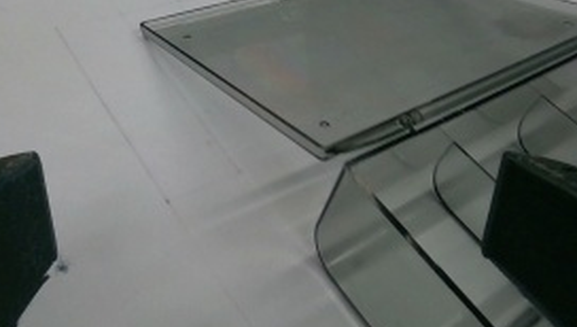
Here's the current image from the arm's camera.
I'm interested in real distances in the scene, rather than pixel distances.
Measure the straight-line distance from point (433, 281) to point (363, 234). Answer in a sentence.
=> In the real scene, point (433, 281) and point (363, 234) are separated by 0.9 inches, point to point.
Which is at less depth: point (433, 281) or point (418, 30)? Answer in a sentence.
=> Between point (418, 30) and point (433, 281), the nearer to the camera turns out to be point (433, 281).
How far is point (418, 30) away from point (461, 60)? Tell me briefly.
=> As the crow flies, point (418, 30) to point (461, 60) is 1.1 inches.
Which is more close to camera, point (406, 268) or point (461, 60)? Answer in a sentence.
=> Between point (461, 60) and point (406, 268), the nearer to the camera turns out to be point (406, 268).
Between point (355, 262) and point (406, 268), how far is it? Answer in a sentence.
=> The direct distance between point (406, 268) and point (355, 262) works out to 0.8 inches.
